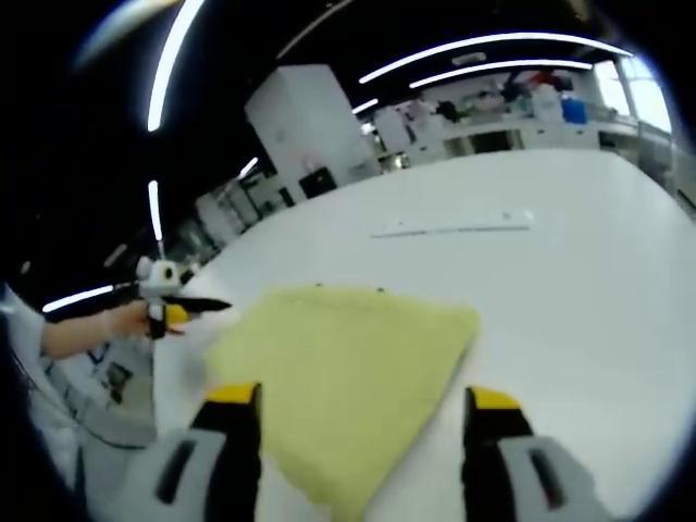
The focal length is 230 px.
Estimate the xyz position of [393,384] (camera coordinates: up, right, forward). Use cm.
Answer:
(-8.2, 2.7, 16.5)

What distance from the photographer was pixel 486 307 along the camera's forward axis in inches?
7.64

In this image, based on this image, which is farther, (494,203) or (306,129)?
(306,129)

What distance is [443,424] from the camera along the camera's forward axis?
13.0cm

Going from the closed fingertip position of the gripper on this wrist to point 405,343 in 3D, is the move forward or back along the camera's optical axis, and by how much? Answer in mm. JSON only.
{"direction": "forward", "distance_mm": 68}

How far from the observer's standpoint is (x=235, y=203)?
5.335 meters

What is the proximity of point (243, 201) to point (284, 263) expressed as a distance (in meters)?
6.119

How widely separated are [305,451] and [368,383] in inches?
3.21

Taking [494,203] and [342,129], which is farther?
[342,129]

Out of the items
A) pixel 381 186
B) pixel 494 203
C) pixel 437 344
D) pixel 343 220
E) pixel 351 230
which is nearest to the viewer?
pixel 437 344

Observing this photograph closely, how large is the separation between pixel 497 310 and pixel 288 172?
320.9 centimetres

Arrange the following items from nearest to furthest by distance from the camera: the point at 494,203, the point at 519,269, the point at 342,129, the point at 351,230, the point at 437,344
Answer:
the point at 437,344
the point at 519,269
the point at 494,203
the point at 351,230
the point at 342,129

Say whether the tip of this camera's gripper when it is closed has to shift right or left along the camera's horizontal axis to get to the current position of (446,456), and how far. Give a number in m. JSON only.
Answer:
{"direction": "right", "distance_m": 0.047}

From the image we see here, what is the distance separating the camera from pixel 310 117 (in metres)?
2.198

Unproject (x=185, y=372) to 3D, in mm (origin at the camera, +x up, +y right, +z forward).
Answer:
(-187, -352, 338)

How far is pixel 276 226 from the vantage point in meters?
1.091

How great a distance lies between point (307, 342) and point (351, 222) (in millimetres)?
391

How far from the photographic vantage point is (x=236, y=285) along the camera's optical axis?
607 mm

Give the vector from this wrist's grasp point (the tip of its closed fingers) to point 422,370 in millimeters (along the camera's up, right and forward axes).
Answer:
(-14, 38, 36)

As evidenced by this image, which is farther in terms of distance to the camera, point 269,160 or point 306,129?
point 269,160

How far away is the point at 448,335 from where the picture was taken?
0.179m

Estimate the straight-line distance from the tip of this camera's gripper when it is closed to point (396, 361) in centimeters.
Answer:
6.1

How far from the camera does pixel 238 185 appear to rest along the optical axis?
17.398ft

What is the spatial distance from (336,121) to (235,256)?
2.472 metres

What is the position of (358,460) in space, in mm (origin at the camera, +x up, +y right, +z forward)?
(-124, 0, 122)

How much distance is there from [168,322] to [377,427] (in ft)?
1.210

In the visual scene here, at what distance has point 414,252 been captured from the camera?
0.328 m
